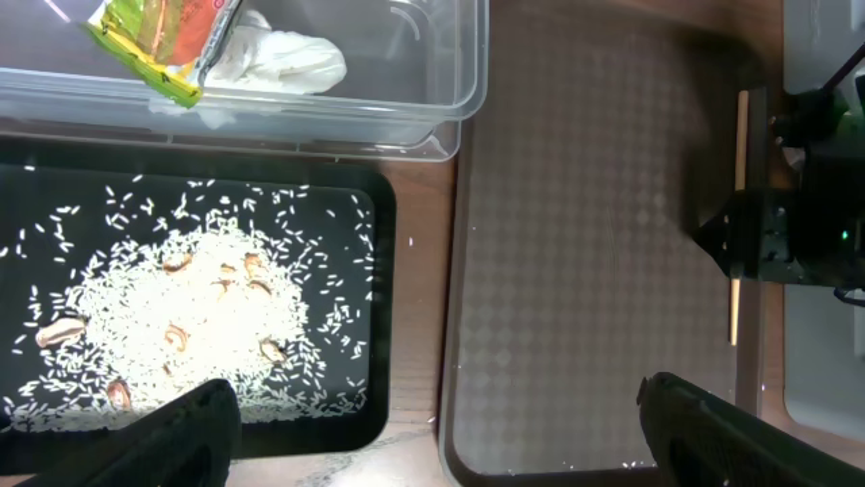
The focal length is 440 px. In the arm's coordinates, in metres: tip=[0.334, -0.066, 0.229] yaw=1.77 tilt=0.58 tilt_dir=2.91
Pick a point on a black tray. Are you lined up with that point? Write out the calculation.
Black tray: pixel (76, 167)
Going straight down, the gripper lands at: (349, 308)
Offset right in the picture ≈ -0.177 m
Offset up in the picture ≈ 0.093 m
Picture right, in the arm's axes = (cos(yaw), sin(yaw)) = (cos(1.77), sin(1.77)) = (-0.198, 0.980)
Picture up, in the arm's axes = (-sin(yaw), cos(yaw)) = (-0.980, -0.198)
Move = offset right × picture right + offset up × picture up = -0.177 × (-0.198, 0.980) + 0.093 × (-0.980, -0.198) = (-0.056, -0.192) m
New position = tip + move = (0.334, -0.066) + (-0.056, -0.192) = (0.278, -0.258) m
Length of the move = √((-0.056)² + (-0.192)²) = 0.200 m
Lined up (within 0.02 m)? 0.200 ≥ 0.02, so no
